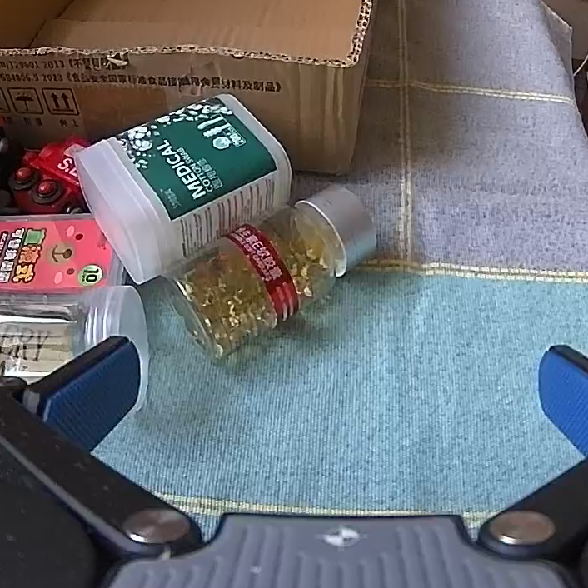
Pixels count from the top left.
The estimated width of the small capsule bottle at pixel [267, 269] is 4.4 cm.
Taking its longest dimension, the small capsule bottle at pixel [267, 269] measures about 9.6 cm.
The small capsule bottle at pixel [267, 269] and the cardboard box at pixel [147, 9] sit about 29.3 cm from each other.
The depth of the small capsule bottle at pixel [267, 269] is 25.9 cm.
